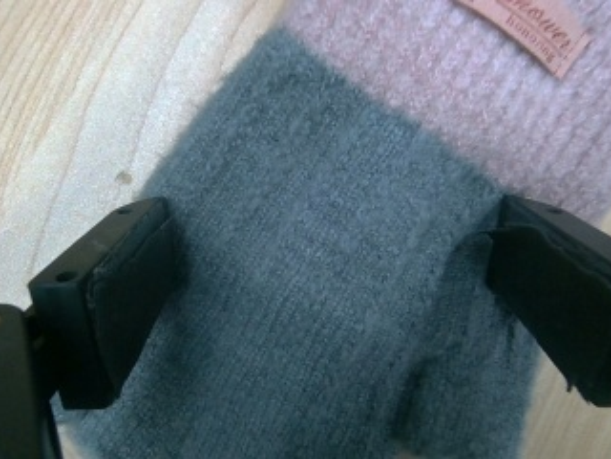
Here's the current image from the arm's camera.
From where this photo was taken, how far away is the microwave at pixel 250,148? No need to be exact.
can't see any microwave
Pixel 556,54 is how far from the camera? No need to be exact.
approximately 0.11 m
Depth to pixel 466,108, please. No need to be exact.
approximately 0.11 m
